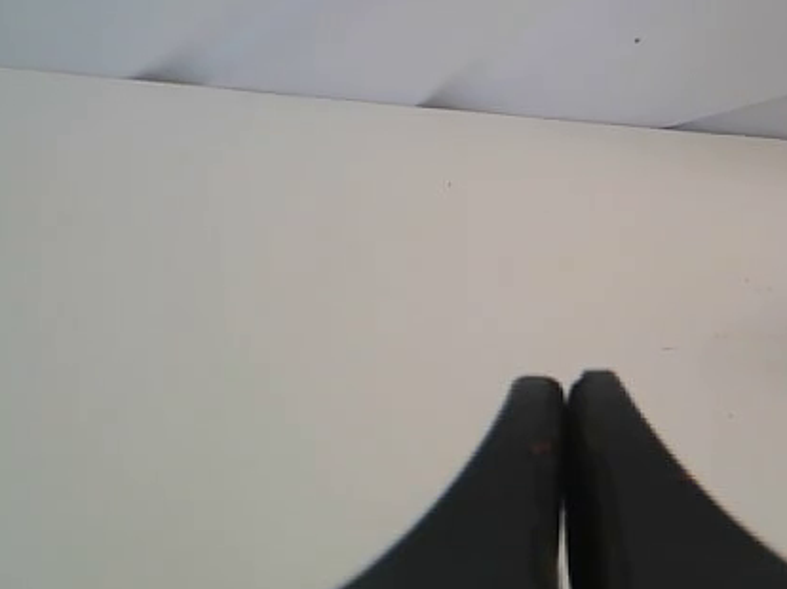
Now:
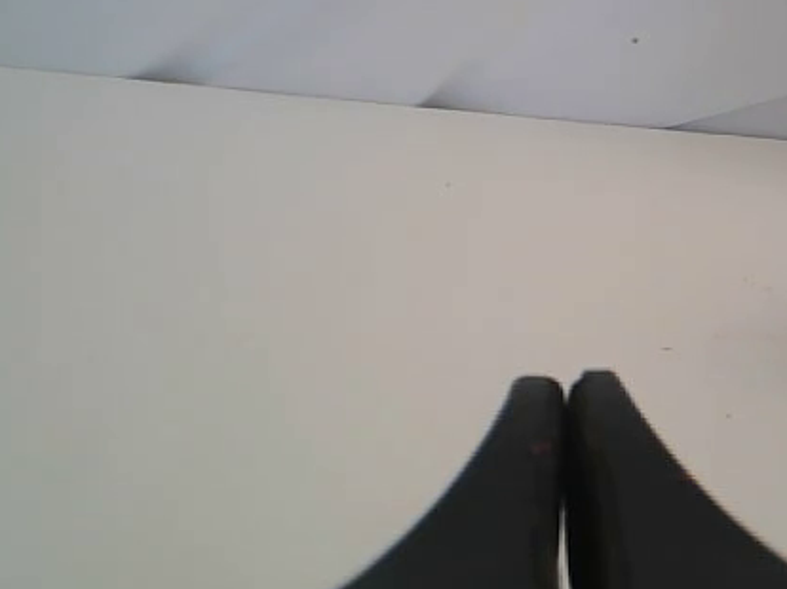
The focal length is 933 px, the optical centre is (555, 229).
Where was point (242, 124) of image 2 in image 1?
[243, 124]
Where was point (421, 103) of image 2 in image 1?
[422, 103]
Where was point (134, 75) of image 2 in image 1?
[134, 75]
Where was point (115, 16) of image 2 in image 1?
[115, 16]
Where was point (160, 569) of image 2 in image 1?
[159, 568]
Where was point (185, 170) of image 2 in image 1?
[186, 170]
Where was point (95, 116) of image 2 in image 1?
[96, 117]
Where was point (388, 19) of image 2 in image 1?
[389, 20]
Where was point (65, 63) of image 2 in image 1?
[66, 64]
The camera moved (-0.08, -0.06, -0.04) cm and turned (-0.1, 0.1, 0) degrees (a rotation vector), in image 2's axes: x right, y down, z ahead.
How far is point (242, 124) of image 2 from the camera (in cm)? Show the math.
In image 1: (243, 124)
Lens distortion: small
Without the rotation = (243, 124) rotated by (0.1, -0.1, 0) degrees = (241, 122)
Parallax in y = 122 - 124 = -2 px, too small to triangulate
Depth ≈ 59.5 cm
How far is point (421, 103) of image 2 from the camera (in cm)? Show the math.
In image 1: (422, 103)
Lens distortion: small
Without the rotation = (422, 103) rotated by (0.1, -0.1, 0) degrees = (420, 101)
Parallax in y = 101 - 103 = -2 px, too small to triangulate
Depth ≈ 66.0 cm
